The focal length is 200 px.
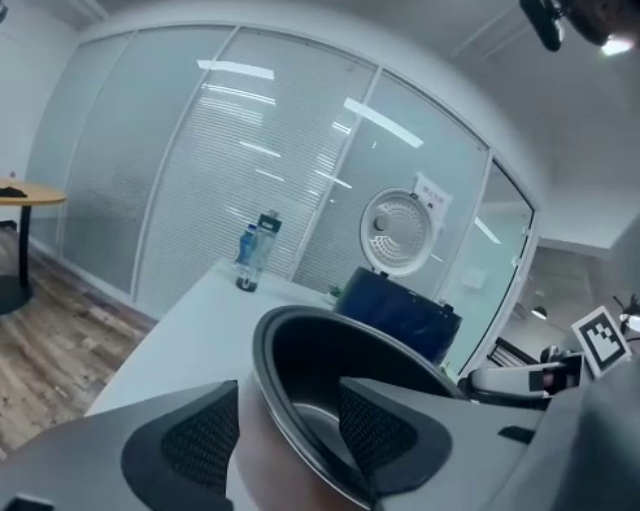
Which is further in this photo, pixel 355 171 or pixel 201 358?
pixel 355 171

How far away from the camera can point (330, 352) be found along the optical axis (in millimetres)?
158

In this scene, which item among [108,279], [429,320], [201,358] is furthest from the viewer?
[108,279]

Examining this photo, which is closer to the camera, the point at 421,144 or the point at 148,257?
the point at 148,257

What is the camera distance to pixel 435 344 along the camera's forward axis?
0.347m

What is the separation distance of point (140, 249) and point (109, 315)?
0.533 meters

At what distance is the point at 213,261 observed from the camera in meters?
1.166

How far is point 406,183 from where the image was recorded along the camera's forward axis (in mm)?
1310

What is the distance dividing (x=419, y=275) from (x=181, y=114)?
2034mm

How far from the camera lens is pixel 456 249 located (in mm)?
1440

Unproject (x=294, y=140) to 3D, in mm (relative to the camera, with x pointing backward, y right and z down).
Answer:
(-1161, -142, -724)

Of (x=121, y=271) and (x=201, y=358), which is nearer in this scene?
(x=201, y=358)

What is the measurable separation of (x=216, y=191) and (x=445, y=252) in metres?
1.676

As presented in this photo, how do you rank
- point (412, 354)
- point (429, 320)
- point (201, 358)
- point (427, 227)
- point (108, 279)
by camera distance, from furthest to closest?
point (108, 279) > point (427, 227) > point (429, 320) > point (201, 358) > point (412, 354)

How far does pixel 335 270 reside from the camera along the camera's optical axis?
4.289 feet

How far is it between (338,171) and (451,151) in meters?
0.927

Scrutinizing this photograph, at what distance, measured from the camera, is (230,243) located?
1170 mm

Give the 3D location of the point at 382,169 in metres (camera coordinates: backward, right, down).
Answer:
(-1.272, 0.416, -0.571)

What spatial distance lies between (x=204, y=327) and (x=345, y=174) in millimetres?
1196

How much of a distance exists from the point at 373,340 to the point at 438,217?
1475 millimetres

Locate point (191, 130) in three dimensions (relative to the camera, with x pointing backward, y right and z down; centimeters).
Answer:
(-104.4, -80.4, -86.8)

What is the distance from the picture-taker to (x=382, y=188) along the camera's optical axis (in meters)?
1.289

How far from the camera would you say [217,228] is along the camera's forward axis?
1147 millimetres
